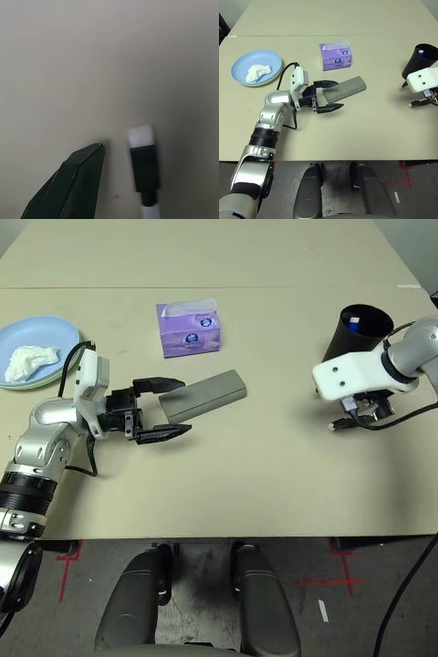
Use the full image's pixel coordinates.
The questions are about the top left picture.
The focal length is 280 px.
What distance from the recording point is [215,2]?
0.119 m

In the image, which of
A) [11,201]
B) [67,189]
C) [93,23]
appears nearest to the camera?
[67,189]

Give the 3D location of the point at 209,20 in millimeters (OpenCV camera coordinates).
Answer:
(43, -39, 121)

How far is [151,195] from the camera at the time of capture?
139mm

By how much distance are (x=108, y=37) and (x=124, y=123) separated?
3.9 centimetres

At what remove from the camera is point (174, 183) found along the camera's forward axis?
14.5 centimetres

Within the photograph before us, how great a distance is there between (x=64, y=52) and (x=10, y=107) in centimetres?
3.5

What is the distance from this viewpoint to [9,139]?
0.449ft

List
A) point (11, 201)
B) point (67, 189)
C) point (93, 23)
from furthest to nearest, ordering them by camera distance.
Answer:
1. point (11, 201)
2. point (93, 23)
3. point (67, 189)

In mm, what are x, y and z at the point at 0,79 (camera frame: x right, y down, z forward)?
(-45, -12, 129)

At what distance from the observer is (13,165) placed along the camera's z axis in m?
0.141

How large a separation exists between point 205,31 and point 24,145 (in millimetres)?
97

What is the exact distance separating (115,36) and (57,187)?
0.219 ft

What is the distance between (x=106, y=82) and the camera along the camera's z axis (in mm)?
129

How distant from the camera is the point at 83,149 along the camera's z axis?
11.8 centimetres

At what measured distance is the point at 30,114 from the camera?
13.3cm

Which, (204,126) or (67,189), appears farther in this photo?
(204,126)

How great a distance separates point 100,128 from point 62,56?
0.119 ft

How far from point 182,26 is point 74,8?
0.045 metres

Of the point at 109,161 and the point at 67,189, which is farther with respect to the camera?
the point at 109,161

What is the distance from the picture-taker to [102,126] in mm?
135

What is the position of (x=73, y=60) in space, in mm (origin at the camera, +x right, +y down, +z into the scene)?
(-15, -21, 126)

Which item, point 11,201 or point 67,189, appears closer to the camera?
point 67,189
